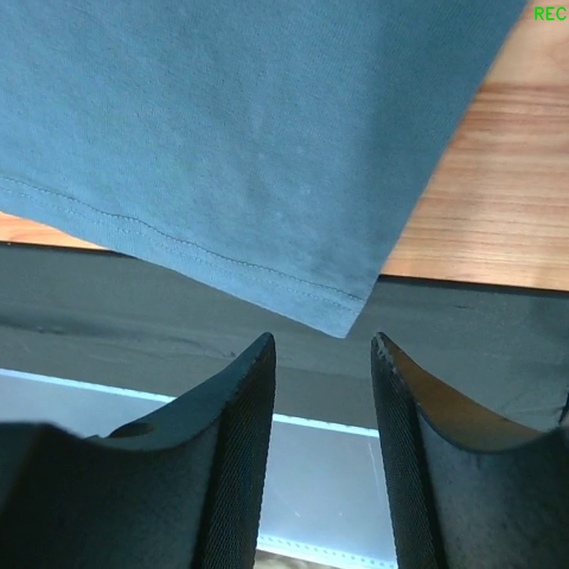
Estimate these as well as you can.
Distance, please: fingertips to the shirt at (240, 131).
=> Close to 70 mm.
